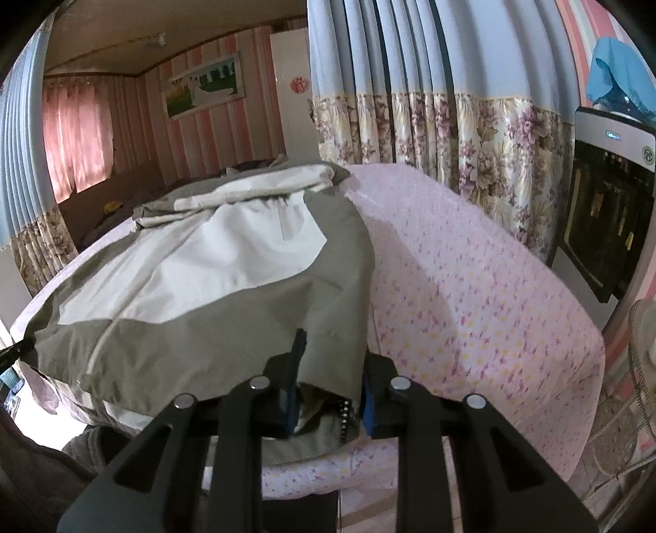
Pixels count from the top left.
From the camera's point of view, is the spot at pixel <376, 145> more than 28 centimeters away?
Yes.

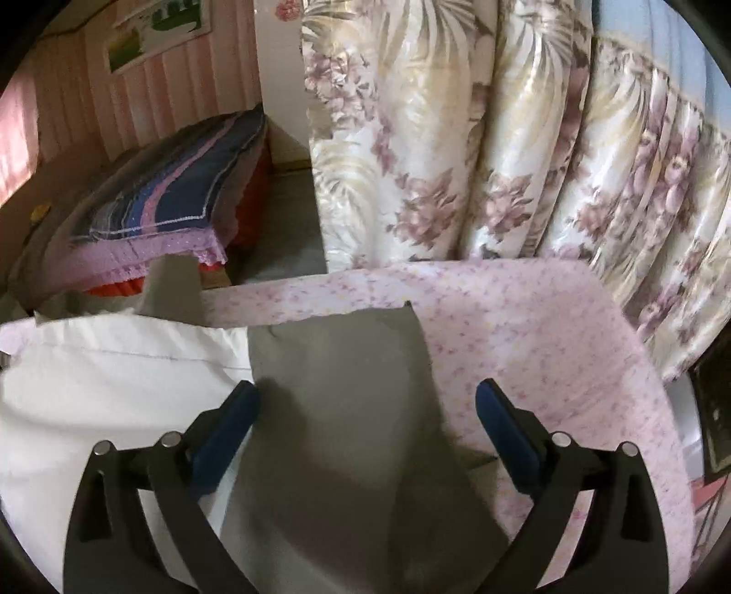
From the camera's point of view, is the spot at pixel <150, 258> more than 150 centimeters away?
No.

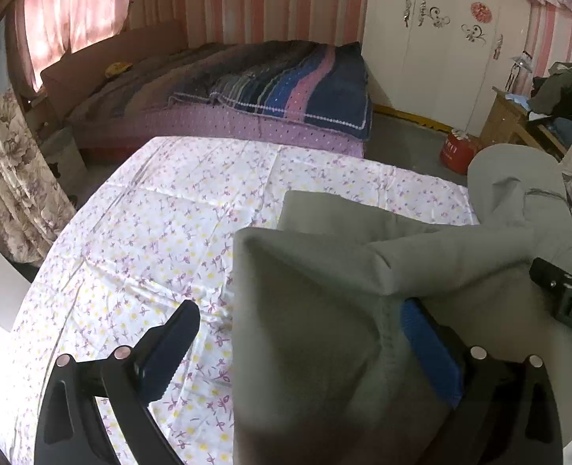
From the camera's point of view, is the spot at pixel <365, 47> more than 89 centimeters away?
Yes.

